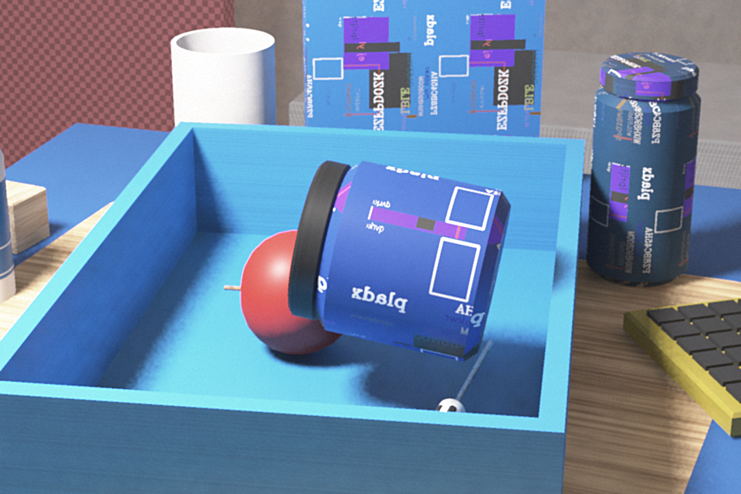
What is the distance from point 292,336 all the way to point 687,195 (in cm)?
26.6

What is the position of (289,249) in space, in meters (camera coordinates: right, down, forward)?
(-0.043, 0.001, 0.864)

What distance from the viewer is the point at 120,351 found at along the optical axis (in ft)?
2.94

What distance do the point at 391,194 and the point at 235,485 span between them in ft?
0.56

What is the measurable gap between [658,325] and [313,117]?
307 millimetres

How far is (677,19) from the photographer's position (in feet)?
12.42

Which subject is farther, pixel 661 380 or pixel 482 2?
pixel 482 2

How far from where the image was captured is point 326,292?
2.568 feet

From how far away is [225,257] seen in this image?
102.2 centimetres

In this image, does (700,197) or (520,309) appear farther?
(700,197)

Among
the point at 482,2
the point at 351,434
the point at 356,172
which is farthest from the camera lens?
the point at 482,2

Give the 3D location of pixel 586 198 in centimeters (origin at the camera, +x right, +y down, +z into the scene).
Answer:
(15.0, -3.4, 112.7)

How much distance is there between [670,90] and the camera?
0.94 metres

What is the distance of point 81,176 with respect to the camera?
3.839ft

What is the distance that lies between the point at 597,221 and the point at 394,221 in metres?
0.24

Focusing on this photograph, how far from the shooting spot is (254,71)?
1.08 meters

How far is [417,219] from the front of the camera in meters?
0.78

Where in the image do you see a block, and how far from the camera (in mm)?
(27, 215), 1035 mm
